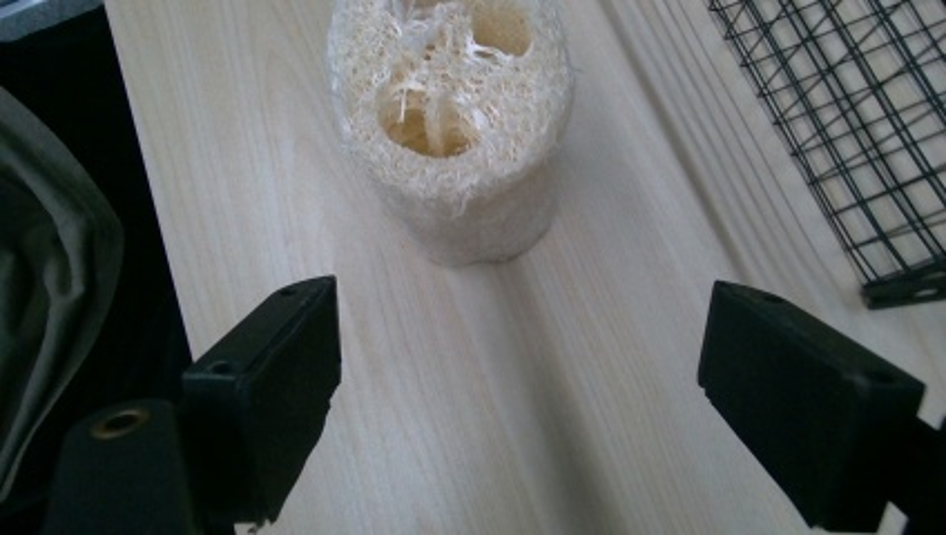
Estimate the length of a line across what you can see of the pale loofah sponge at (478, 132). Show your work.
True size: about 5.3 cm
Opposite edges: (342, 132), (561, 132)
Size in the image = 561 - 342 = 219 px
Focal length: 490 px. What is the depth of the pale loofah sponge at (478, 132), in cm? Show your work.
Distance from the camera = focal length * true size / size in the image = 490 * 5.3 / 219 = 11.9 cm
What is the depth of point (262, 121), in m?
0.208
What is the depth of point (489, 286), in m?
0.185
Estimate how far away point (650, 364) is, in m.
0.173
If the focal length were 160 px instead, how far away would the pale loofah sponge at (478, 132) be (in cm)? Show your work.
Distance from the camera = focal length * true size / size in the image = 160 * 5.3 / 219 = 3.9 cm
